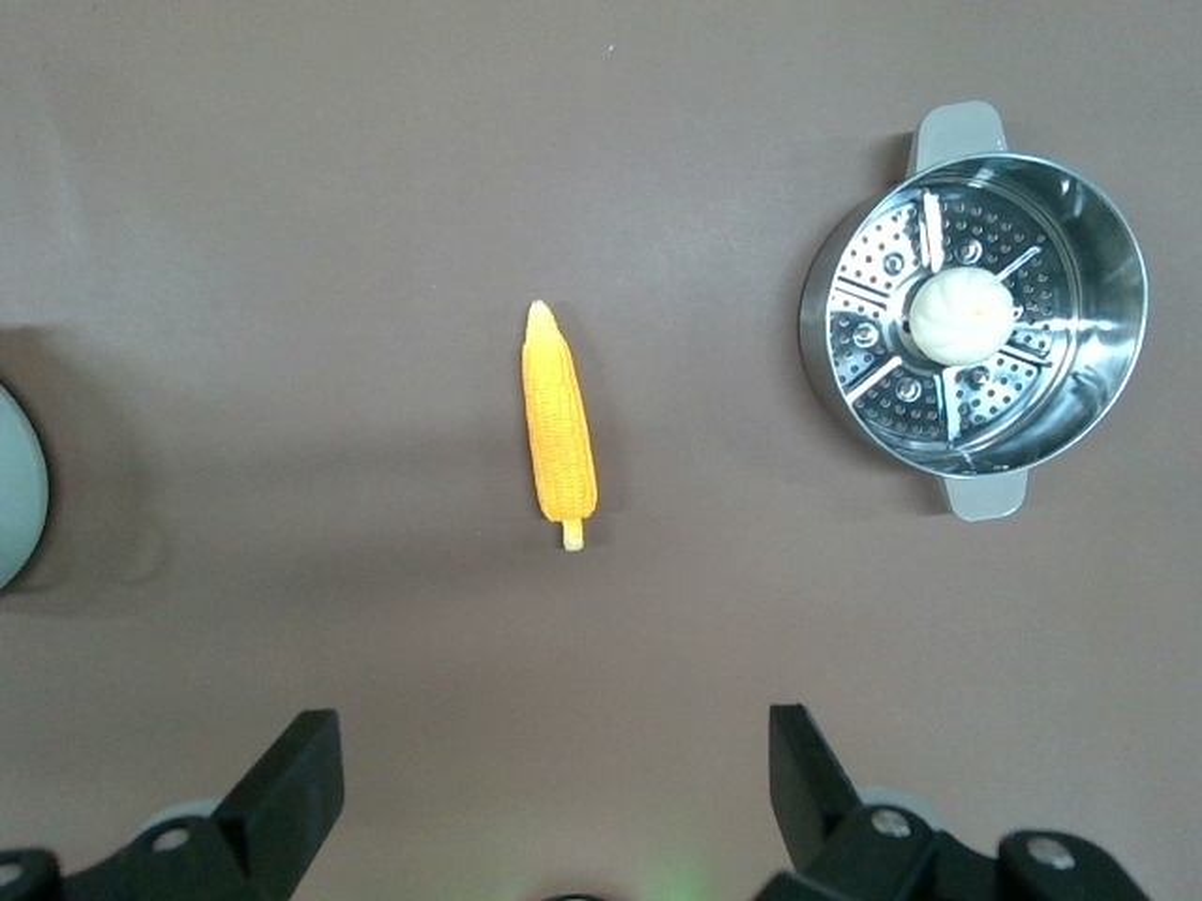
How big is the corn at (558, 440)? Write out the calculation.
Physical size ≈ 20.8 cm
Opposite edges: (535, 301), (577, 549)
Apparent size = √((577 − 535)² + (549 − 301)²) = 252 px
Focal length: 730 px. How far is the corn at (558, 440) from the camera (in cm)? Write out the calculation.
Depth = focal length × physical size / apparent size = 730 × 20.8 / 252 = 60.3 cm
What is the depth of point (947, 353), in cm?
58.0
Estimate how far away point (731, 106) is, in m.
0.577
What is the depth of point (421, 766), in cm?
67.5
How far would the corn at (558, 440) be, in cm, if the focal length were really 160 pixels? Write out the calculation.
Depth = focal length × physical size / apparent size = 160 × 20.8 / 252 = 13.2 cm
